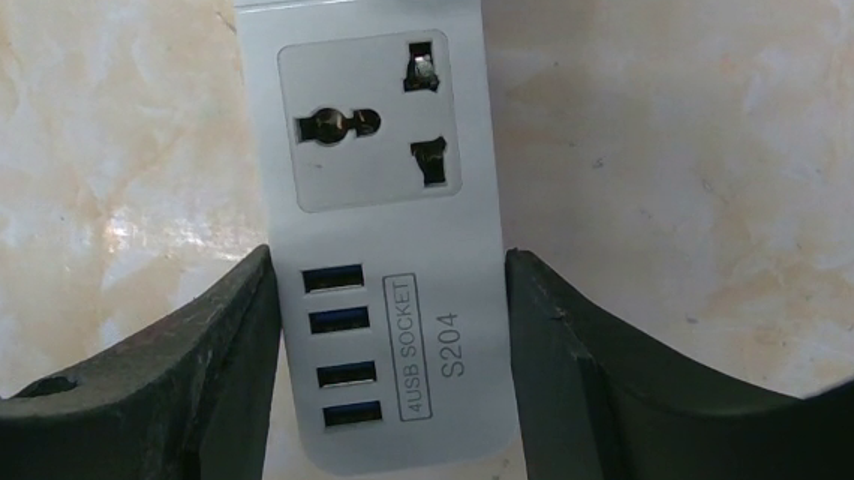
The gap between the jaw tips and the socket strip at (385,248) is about 15 millimeters.
